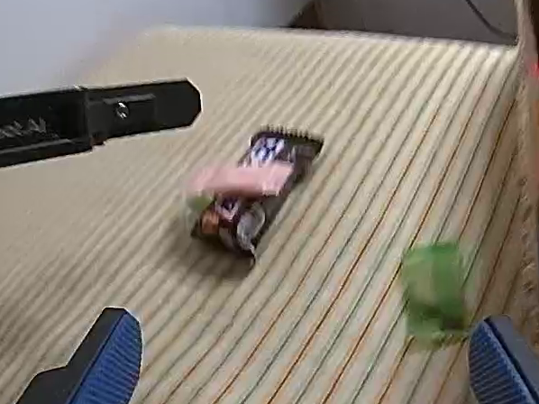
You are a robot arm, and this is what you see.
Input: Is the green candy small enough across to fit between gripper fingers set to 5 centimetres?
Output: yes
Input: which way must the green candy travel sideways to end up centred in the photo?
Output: left
